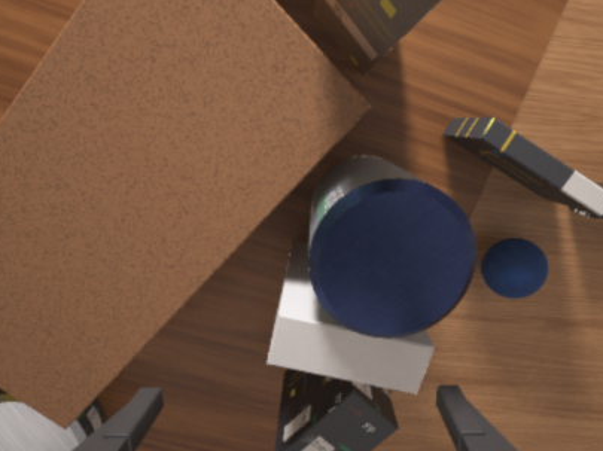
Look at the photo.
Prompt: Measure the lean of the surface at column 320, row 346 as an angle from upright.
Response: 90 deg

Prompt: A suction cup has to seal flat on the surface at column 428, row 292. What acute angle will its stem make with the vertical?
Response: 0 deg

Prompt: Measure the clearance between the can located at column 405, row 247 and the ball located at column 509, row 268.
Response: 53mm

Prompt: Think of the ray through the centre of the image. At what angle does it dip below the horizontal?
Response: 76 deg

